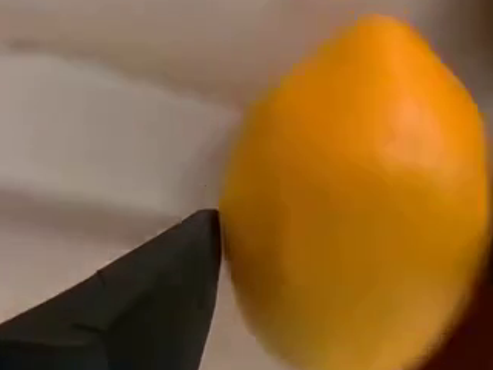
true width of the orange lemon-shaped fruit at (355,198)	7 cm.
